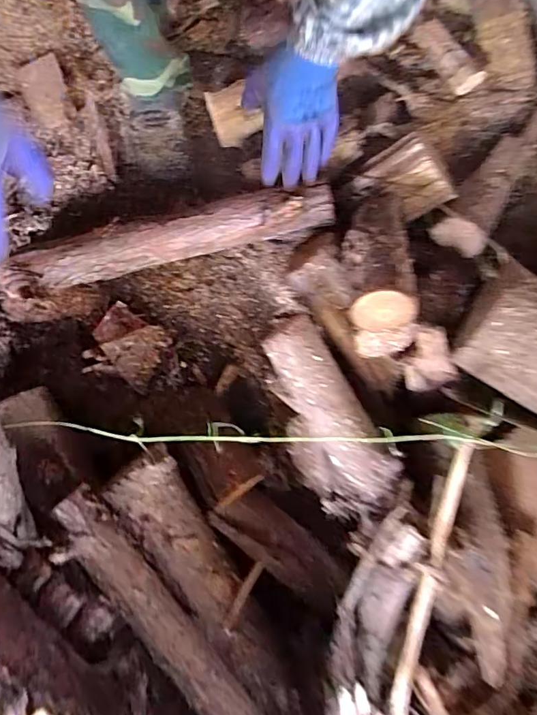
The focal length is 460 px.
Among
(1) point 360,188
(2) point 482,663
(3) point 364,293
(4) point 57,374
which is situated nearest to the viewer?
(3) point 364,293

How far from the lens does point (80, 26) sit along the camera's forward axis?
76.6 centimetres

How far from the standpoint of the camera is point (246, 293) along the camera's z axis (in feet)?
2.495

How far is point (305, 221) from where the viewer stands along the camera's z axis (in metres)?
0.661

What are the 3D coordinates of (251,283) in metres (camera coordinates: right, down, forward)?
(-0.029, -0.134, 0.763)

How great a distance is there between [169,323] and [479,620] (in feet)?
1.804

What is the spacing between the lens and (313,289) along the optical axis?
0.659m

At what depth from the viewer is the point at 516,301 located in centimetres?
58.9

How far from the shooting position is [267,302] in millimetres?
759

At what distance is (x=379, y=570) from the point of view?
60.0 cm

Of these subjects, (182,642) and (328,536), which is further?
(328,536)

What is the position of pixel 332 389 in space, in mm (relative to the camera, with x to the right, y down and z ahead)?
(81, 29, 615)

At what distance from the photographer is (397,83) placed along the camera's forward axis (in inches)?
28.13

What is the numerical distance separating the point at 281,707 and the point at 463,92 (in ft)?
2.980

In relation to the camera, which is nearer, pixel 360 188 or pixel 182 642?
pixel 182 642

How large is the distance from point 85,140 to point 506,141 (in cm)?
72.2

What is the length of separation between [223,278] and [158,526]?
1.214 ft

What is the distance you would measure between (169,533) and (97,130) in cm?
65.6

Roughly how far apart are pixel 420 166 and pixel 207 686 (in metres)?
0.698

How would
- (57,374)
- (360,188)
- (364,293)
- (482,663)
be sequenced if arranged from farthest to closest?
1. (57,374)
2. (360,188)
3. (482,663)
4. (364,293)

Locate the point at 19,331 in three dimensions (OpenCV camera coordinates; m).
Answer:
(-0.403, -0.052, 0.745)

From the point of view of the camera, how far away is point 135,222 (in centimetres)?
66.2

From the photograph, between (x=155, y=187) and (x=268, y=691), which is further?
(x=155, y=187)
